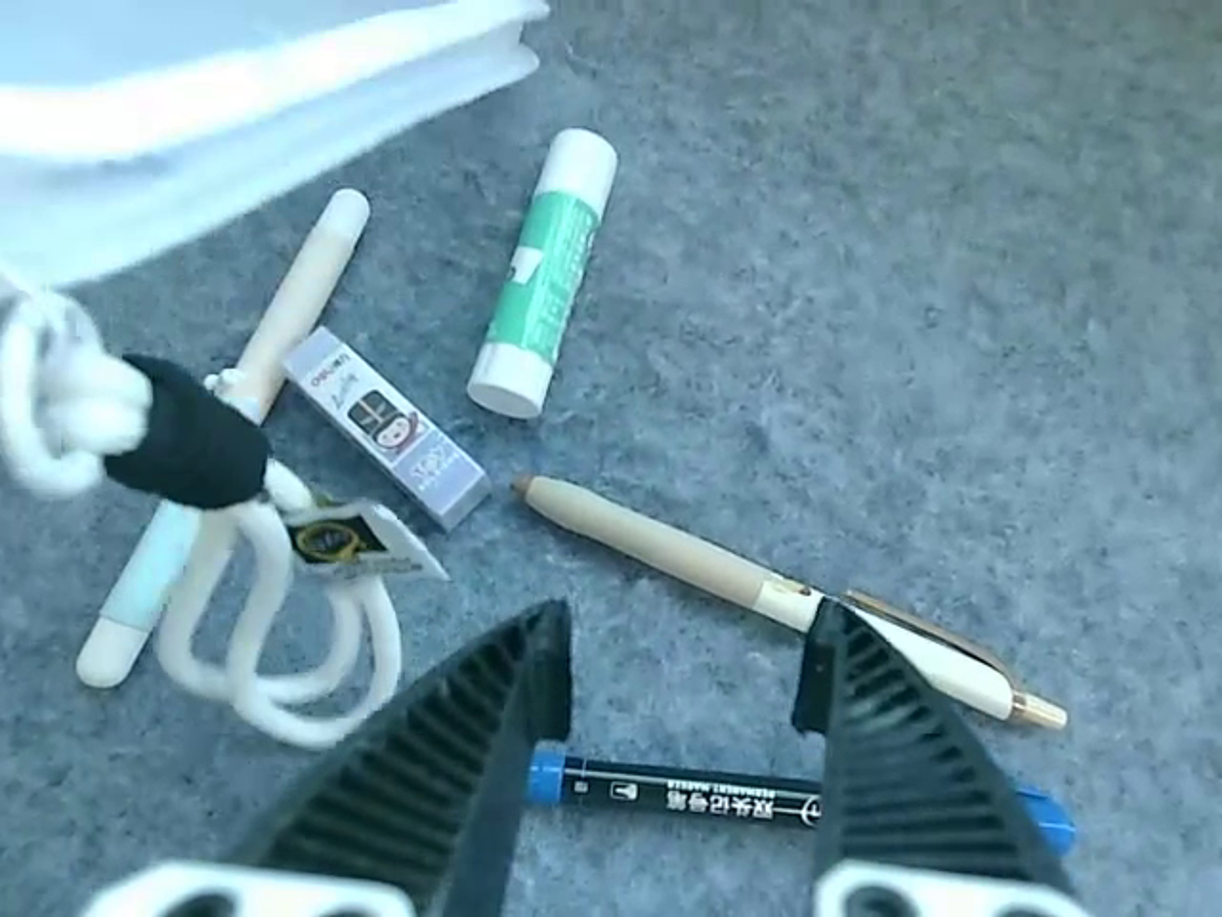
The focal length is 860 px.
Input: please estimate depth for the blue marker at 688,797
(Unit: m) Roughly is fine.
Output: 0.19 m
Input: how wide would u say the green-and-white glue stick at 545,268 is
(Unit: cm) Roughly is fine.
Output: 2 cm
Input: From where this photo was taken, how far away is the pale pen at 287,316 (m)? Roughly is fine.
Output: 0.23 m
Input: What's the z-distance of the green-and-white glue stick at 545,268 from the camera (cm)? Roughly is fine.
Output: 23 cm
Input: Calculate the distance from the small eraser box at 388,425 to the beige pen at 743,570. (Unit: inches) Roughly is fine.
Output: 4 in
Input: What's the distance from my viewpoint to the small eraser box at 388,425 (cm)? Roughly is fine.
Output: 21 cm
